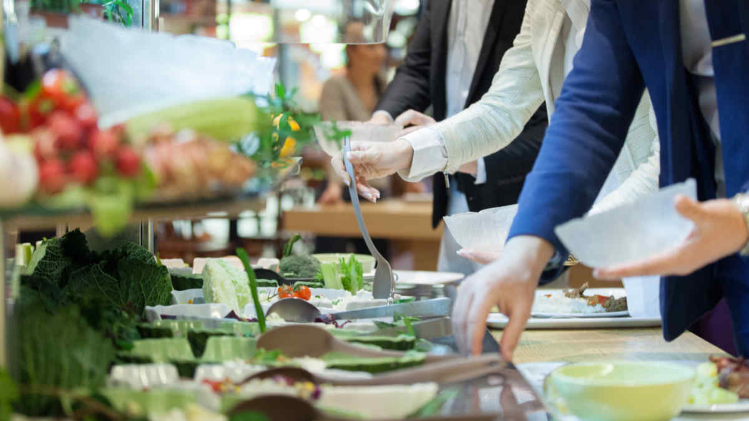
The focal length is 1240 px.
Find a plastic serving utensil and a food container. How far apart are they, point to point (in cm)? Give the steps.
Plastic serving utensil: pixel (382, 265), depth ≈ 213.8 cm
Food container: pixel (620, 390), depth ≈ 138.5 cm
Gap across the image ≈ 28.1 cm
Depth gap = 213.8 − 138.5 = 75.3 cm
Straight-line distance = √(gap across the image² + depth gap²) = √(28.1² + 75.3²) = 80.4 cm
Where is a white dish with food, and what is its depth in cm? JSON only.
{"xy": [580, 302], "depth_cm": 224.9}
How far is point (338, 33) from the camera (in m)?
2.478
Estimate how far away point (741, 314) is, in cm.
173.8
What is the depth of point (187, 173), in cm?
127.7
